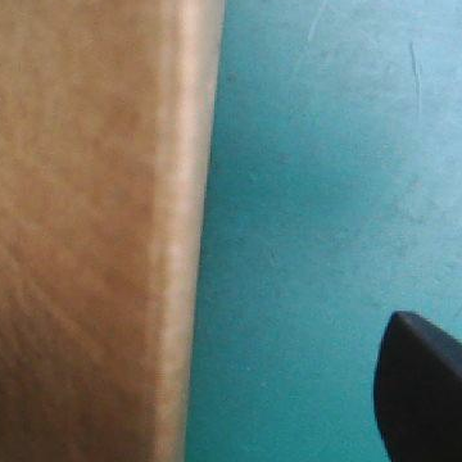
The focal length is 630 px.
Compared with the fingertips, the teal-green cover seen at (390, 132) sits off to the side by 6cm to the right.
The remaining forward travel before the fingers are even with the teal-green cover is 5cm.
